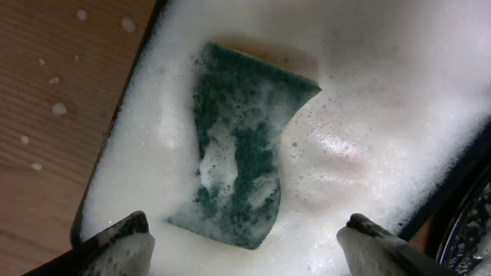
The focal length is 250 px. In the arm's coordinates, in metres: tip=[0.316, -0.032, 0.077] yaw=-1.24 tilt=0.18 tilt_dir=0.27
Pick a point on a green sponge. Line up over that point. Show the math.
Green sponge: pixel (238, 146)
Where the gripper would land: (245, 167)
Gap right in the picture: about -0.003 m
Gap up in the picture: about 0.013 m
Picture right, in the arm's axes = (cos(yaw), sin(yaw)) = (cos(-1.24), sin(-1.24)) = (0.325, -0.946)
Picture up, in the arm's axes = (-sin(yaw), cos(yaw)) = (0.946, 0.325)
Move = gap right * picture right + gap up * picture up = -0.003 * (0.325, -0.946) + 0.013 * (0.946, 0.325) = (0.011, 0.007) m
Target = tip + move = (0.316, -0.032) + (0.011, 0.007) = (0.327, -0.025) m
Length of the move = sqrt(0.011^2 + 0.007^2) = 0.013 m
Already lined up (within 0.02 m)? 0.013 < 0.02, so yes
